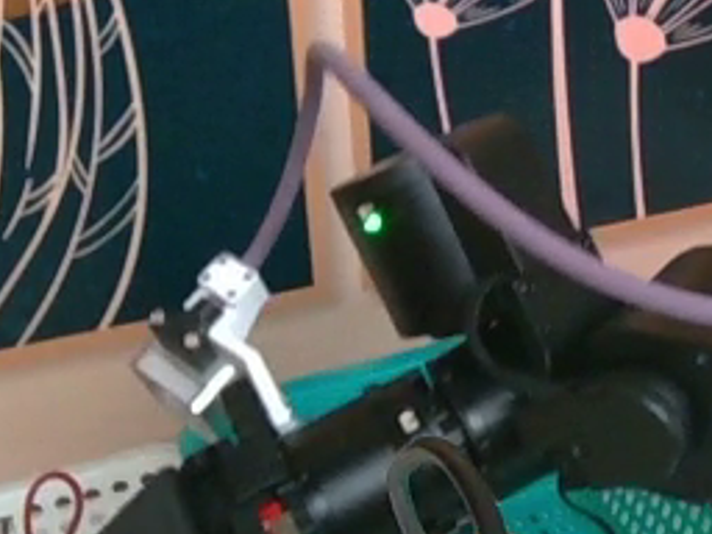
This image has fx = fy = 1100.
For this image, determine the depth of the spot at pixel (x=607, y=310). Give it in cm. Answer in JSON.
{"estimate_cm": 34.1}

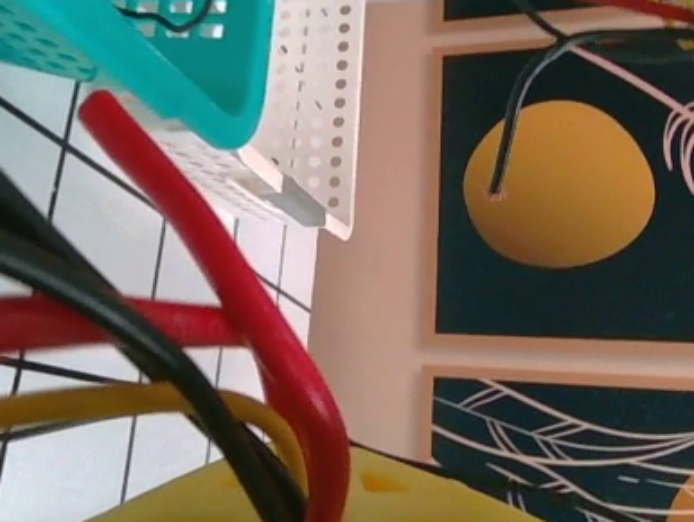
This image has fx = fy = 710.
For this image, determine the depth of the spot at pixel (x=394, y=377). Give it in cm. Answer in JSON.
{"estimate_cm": 71.5}

